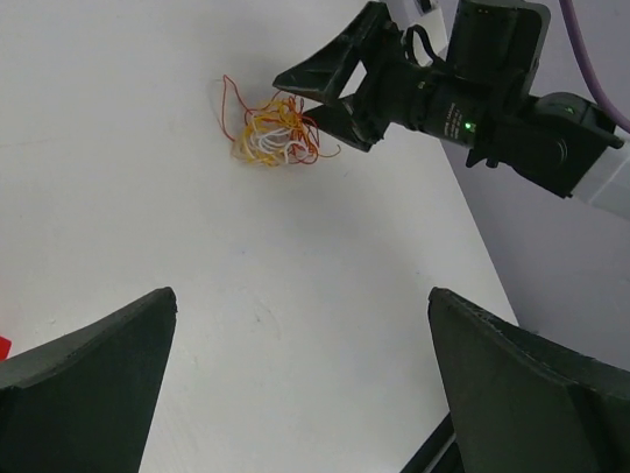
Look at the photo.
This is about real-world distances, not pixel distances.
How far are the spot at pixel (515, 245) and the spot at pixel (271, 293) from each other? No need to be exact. 0.54 m
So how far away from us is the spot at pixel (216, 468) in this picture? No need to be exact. 0.38 m
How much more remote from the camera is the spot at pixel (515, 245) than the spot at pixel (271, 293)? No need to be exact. 0.36 m
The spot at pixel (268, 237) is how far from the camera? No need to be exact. 0.49 m
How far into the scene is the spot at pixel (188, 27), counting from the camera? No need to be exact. 0.50 m
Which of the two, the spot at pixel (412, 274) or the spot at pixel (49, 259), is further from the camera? the spot at pixel (412, 274)
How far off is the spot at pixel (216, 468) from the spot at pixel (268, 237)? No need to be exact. 0.23 m
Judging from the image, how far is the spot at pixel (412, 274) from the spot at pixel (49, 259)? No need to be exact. 0.45 m
